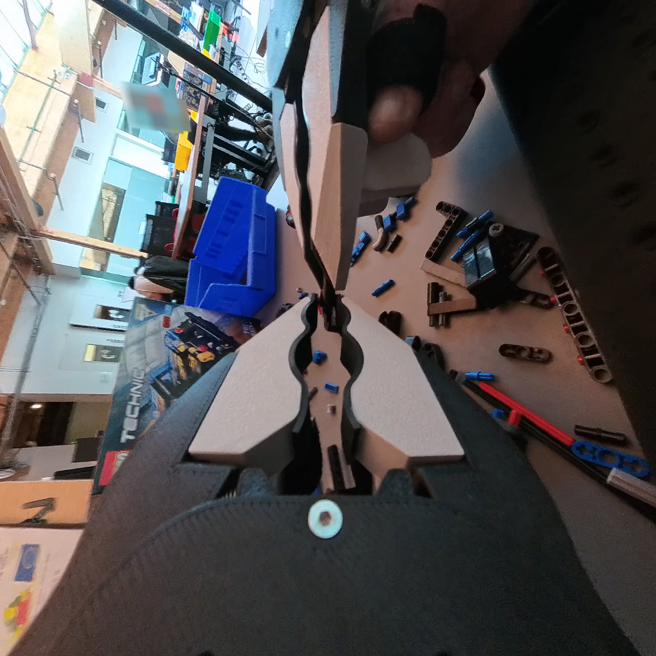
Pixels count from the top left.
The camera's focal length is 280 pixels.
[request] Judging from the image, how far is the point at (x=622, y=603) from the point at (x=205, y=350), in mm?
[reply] 411 mm
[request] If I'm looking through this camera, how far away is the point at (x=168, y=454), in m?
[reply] 0.064 m
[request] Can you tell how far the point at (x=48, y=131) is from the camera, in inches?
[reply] 194.5 in
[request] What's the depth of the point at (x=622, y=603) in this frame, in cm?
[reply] 11.0 cm
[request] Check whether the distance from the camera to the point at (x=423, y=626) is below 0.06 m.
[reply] yep
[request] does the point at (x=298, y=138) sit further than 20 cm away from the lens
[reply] nope
